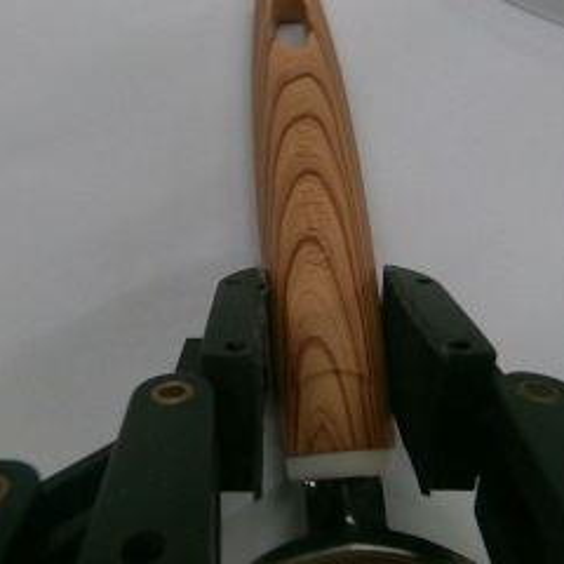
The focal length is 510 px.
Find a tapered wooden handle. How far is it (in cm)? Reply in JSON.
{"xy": [309, 177], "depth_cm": 9.9}
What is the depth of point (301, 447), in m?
0.084
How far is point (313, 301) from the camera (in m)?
0.091
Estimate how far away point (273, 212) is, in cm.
9.8
